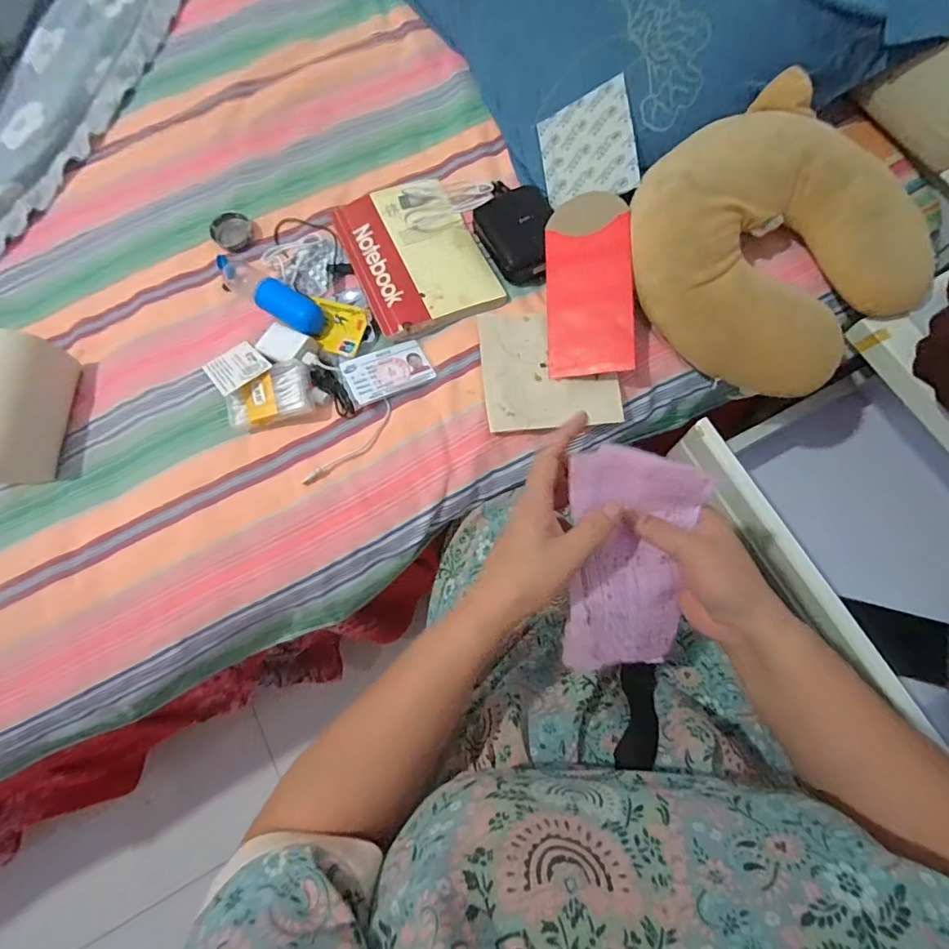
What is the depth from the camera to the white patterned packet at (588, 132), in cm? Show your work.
Edge pixels: (600, 85), (621, 195)
Real size across the view: about 12.0 cm
Size in pixels = sqrt((621 - 600)^2 + (195 - 85)^2) = 112 px
Focal length: about 490 px
Distance from the camera = focal length * real size / size in pixels = 490 * 12.0 / 112 = 52.5 cm
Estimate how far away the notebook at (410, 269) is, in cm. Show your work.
Edge pixels: (385, 188), (448, 324)
Real size across the view: about 16.7 cm
Size in pixels = sqrt((448 - 385)^2 + (324 - 188)^2) = 150 px
Distance from the camera = focal length * real size / size in pixels = 490 * 16.7 / 150 = 54.6 cm
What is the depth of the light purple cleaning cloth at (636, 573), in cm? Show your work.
Edge pixels: (620, 445), (613, 667)
Real size across the view: about 16.1 cm
Size in pixels = sqrt((620 - 613)^2 + (667 - 445)^2) = 222 px
Distance from the camera = focal length * real size / size in pixels = 490 * 16.1 / 222 = 35.5 cm
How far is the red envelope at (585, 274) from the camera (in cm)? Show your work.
Edge pixels: (586, 193), (592, 375)
Real size across the view: about 18.9 cm
Size in pixels = sqrt((592 - 586)^2 + (375 - 193)^2) = 182 px
Distance from the camera = focal length * real size / size in pixels = 490 * 18.9 / 182 = 50.9 cm
